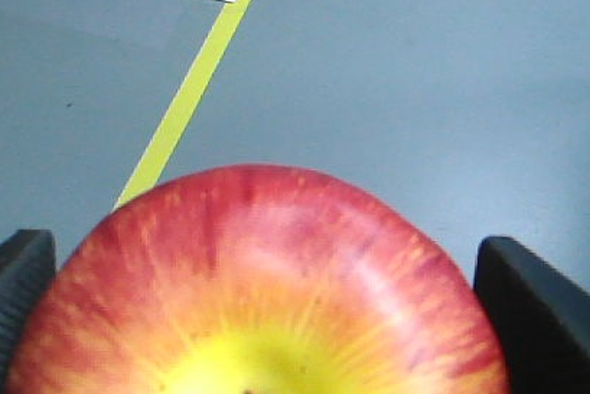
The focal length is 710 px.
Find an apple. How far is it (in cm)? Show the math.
Location: (253, 321)
Edges: (29, 320), (486, 320)
Size in the image = 486 - 29 = 457 px
True size ≈ 6.6 cm
Distance = focal length × true size / size in the image = 710 × 6.6 / 457 = 10.3 cm
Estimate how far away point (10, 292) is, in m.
0.105
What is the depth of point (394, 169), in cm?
137.5
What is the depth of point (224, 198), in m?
0.110
